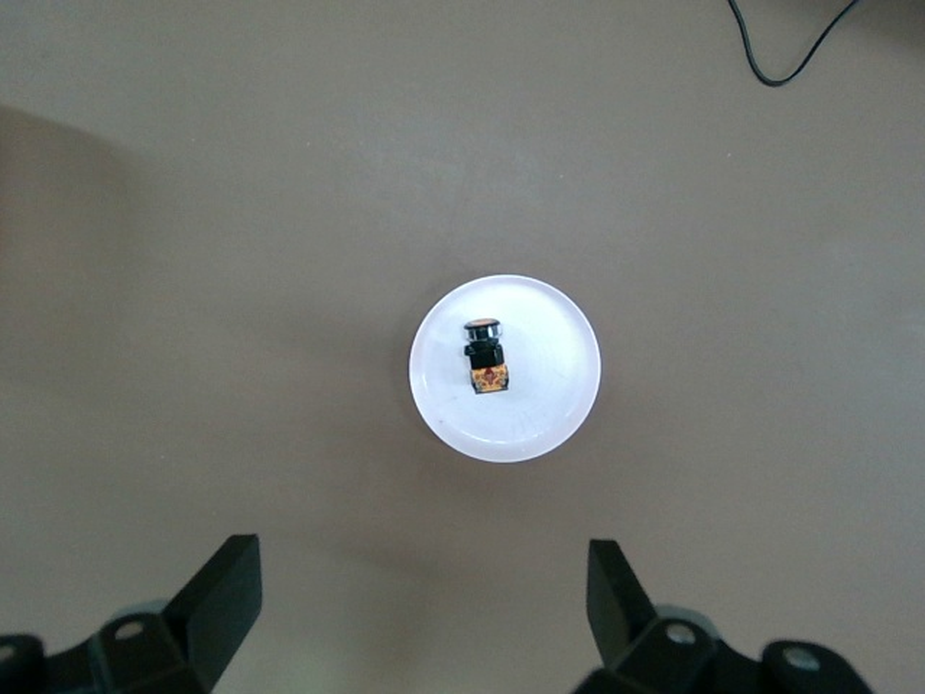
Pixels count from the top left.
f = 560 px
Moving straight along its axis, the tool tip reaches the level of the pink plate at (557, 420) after 0.391 m.
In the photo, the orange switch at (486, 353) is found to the right of the gripper.
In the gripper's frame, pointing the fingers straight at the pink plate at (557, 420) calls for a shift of 0.105 m right and 0.057 m down.
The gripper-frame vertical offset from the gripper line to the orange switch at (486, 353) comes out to 0.014 m up.
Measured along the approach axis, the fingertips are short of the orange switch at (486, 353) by 0.364 m.
